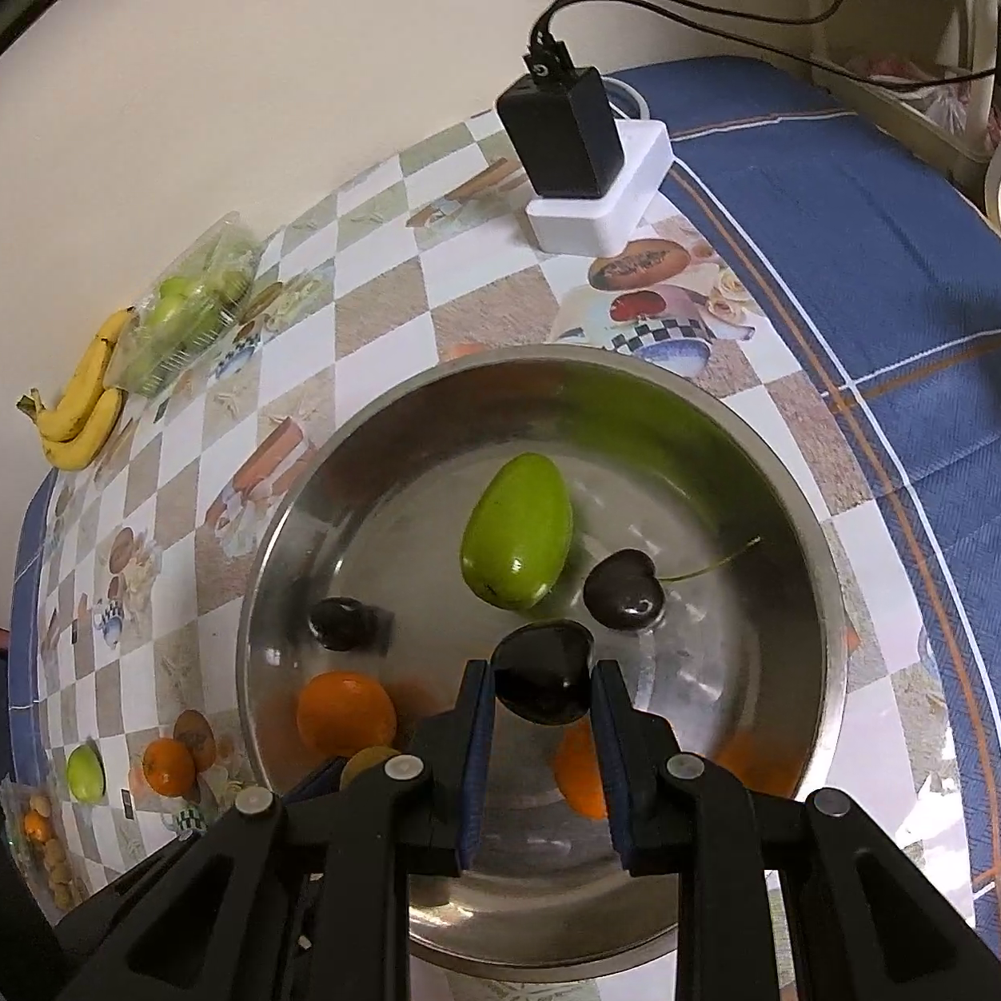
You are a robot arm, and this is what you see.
The steel bowl near x=740, y=662 is fixed in place; which horizontal direction should the green mango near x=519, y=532 be shifted to reach it? Format: JSON
=> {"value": "right"}
In the robot's view, is the green mango narrower than 6 centimeters? Format: JSON
=> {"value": true}
